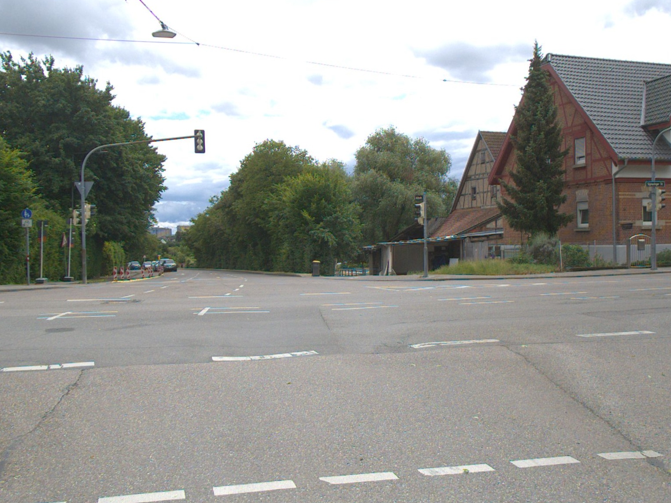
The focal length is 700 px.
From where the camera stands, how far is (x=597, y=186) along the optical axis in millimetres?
33788

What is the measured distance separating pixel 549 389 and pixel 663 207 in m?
29.3

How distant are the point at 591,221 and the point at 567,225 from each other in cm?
170

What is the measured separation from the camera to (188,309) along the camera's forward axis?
15.6m

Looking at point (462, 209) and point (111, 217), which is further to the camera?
point (462, 209)

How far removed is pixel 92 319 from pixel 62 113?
42786mm

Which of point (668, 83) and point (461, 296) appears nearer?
point (461, 296)

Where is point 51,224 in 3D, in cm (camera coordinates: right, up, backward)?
(-1588, 143, -3968)

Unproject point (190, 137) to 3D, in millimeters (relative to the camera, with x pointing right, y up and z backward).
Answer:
(-6424, 4812, -31340)

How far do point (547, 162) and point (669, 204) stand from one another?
6.01 m

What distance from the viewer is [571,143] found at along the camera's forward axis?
3540cm

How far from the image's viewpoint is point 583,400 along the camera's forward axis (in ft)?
22.2

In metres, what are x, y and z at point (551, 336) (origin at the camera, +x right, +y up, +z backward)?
(3.41, -1.29, -11.03)

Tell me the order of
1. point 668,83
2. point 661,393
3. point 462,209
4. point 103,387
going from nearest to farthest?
point 661,393
point 103,387
point 668,83
point 462,209

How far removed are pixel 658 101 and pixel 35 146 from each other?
37.4 meters

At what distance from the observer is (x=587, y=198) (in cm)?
3453

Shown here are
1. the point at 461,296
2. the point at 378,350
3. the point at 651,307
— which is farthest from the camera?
the point at 461,296

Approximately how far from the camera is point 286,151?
70.7m

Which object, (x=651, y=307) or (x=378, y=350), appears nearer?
(x=378, y=350)

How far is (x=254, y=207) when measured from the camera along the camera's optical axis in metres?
72.1

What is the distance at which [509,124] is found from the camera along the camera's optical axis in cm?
3957

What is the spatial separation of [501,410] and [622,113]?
31720 mm

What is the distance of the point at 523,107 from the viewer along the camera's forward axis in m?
38.6
